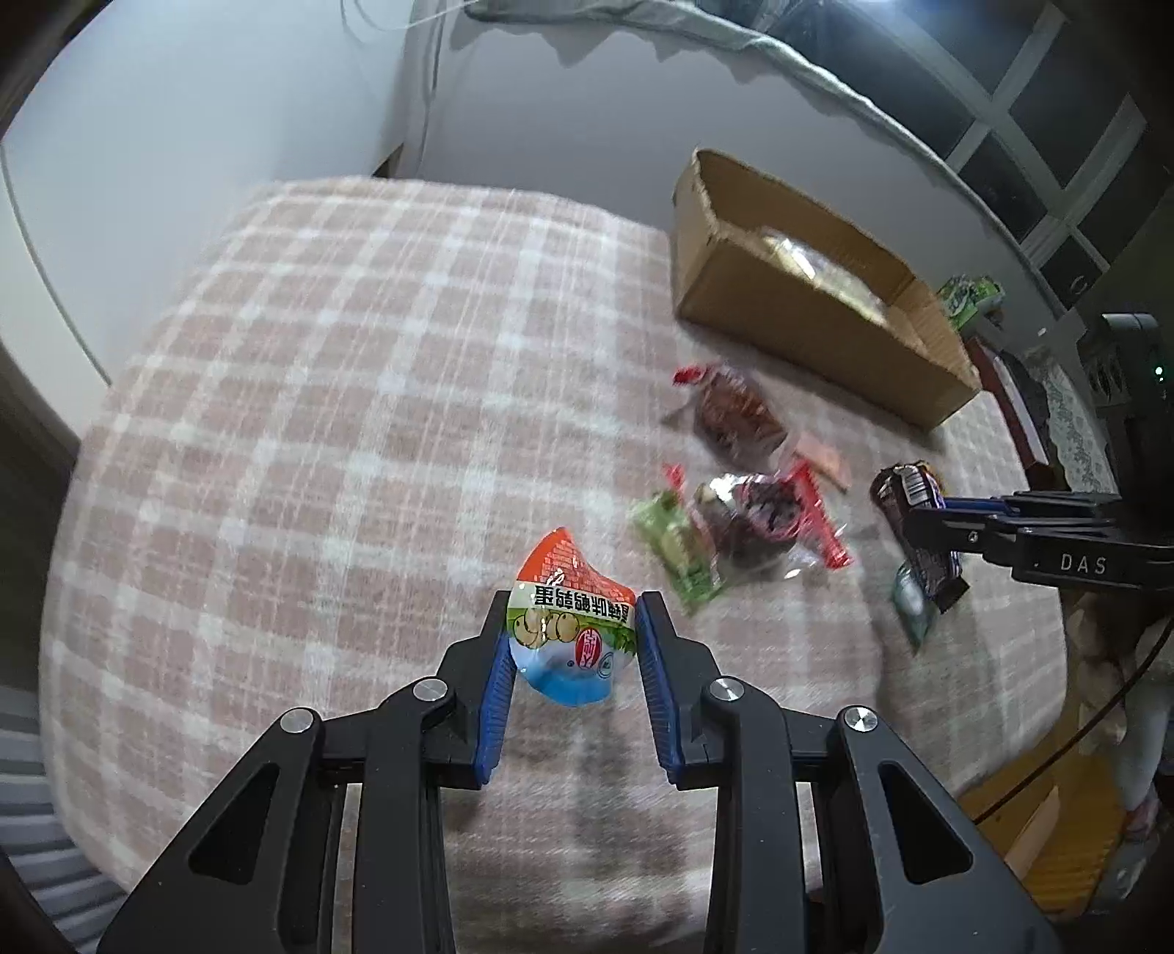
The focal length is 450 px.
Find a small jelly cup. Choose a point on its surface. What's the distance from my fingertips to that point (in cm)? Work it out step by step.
Where the fingertips would meet: at (577, 605), depth ≈ 13.1 cm
Small jelly cup: at (573, 624), depth ≈ 10.7 cm
Forward = object depth − fingertip depth = 10.7 − 13.1 = -2.4 cm
Right of the fingertips ≈ -0.1 cm
Down from the fingertips ≈ -0.1 cm
Total distance = √(forward² + right² + down²) = √((-2.4)² + (-0.1)² + (-0.1)²) = 2.4 cm
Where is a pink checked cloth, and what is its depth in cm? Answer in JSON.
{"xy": [331, 404], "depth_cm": 17.4}
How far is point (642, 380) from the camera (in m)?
0.225
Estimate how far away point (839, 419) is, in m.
0.261
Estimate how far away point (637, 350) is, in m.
0.234
